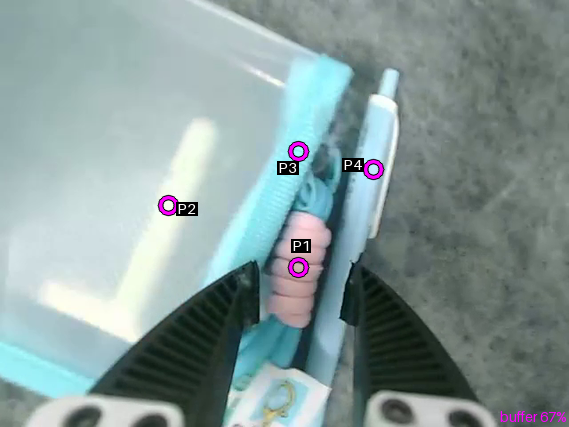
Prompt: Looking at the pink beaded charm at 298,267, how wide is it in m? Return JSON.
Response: {"estimate_m": 0.017}

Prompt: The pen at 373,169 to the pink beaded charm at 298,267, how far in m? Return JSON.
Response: {"estimate_m": 0.043}

